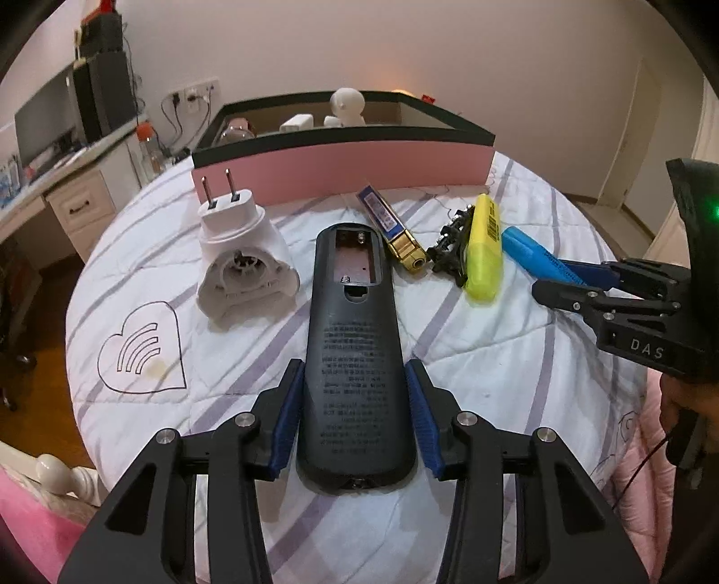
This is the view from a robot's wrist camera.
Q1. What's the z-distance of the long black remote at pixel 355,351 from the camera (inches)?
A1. 4.4 inches

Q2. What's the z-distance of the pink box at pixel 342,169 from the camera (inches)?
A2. 8.2 inches

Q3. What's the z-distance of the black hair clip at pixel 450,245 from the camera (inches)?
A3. 6.9 inches

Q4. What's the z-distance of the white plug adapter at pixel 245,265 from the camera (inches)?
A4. 5.3 inches

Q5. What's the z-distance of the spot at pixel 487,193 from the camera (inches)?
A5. 9.6 inches

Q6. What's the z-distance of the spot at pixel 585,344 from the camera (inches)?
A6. 5.0 inches

